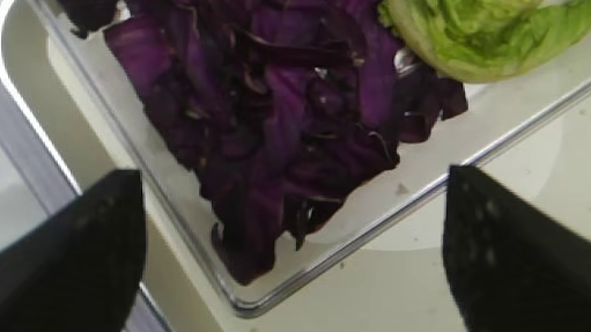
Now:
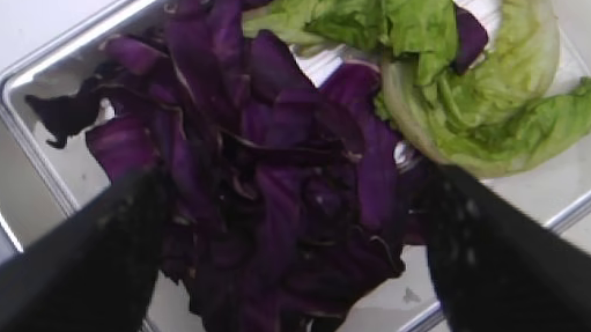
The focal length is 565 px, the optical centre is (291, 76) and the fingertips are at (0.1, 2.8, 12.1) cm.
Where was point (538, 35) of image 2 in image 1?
out of view
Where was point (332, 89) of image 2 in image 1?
out of view
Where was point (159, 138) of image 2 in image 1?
[174, 37]
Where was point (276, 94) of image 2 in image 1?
out of view
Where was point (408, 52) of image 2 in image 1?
out of view
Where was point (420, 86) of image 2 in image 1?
out of view
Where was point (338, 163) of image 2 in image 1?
[342, 65]
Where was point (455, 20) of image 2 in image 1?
out of view
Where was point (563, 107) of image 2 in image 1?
[556, 16]
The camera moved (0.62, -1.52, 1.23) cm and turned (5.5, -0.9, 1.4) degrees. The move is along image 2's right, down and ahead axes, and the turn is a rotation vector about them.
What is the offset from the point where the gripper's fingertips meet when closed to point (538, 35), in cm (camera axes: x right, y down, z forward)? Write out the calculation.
Match in image 1: out of view, so can't triangulate
Depth by eye ≈ 21.7 cm
Right of the camera = (x − centre x) × depth / focal length = (538 − 291) × 21.7 / 565 = 9.5 cm
Down from the camera = (y − centre y) × depth / focal length = (35 − 76) × 21.7 / 565 = -1.6 cm
From the fingertips = (right, down, depth) − fingertips = (9.5, -1.6, 21.7) − (0.1, 2.8, 12.1) = (9.4, -4.4, 9.6) cm
Between the fingers? no
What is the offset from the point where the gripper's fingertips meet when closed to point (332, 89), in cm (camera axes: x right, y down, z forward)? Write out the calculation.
Match in image 1: out of view, so can't triangulate
Depth by eye ≈ 21.1 cm
Right of the camera = (x − centre x) × depth / focal length = (332 − 291) × 21.1 / 565 = 1.5 cm
Down from the camera = (y − centre y) × depth / focal length = (89 − 76) × 21.1 / 565 = 0.5 cm
From the fingertips = (right, down, depth) − fingertips = (1.5, 0.5, 21.1) − (0.1, 2.8, 12.1) = (1.4, -2.3, 9.0) cm
Between the fingers? no
